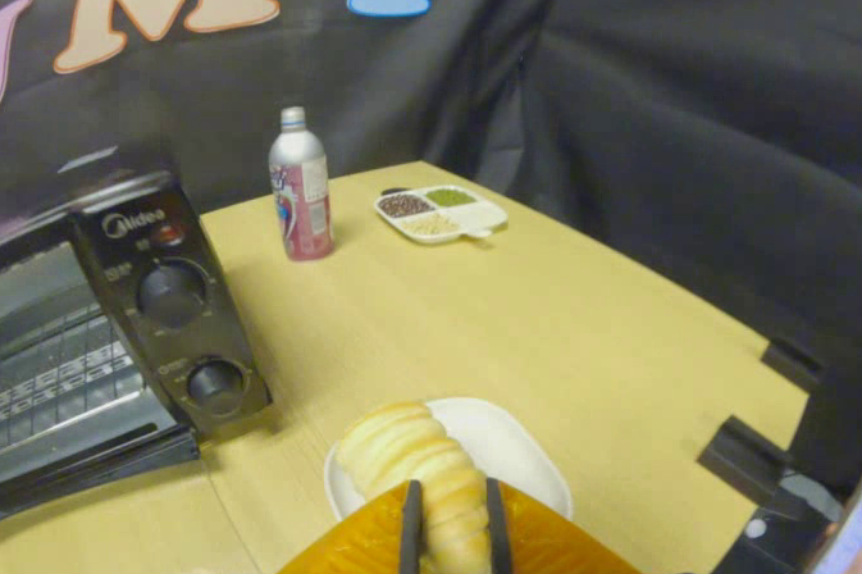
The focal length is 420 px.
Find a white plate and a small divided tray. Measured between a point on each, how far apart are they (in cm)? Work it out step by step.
White plate: at (510, 449), depth ≈ 27.2 cm
Small divided tray: at (441, 212), depth ≈ 54.6 cm
Offset in the image plane ≈ 27.5 cm
Depth offset = 54.6 - 27.2 = 27.4 cm
Straight-line distance = √(offset in the image plane² + depth offset²) = √(27.5² + 27.4²) = 38.8 cm
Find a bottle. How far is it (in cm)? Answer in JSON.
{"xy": [300, 185], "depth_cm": 40.3}
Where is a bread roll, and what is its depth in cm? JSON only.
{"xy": [424, 478], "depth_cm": 14.4}
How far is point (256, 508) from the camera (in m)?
0.228
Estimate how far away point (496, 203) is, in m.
0.599
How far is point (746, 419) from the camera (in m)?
0.289
